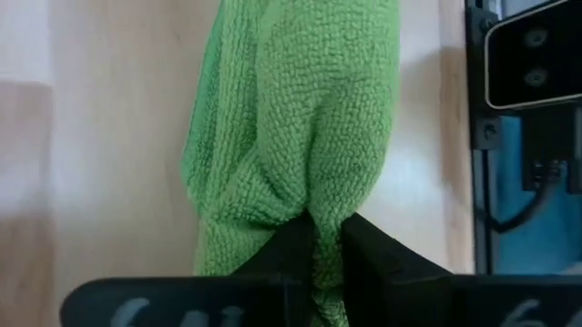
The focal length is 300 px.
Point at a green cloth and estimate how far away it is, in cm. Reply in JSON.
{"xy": [292, 123], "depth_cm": 8.3}
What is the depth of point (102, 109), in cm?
9.6
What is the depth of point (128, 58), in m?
0.10
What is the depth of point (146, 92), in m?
0.10
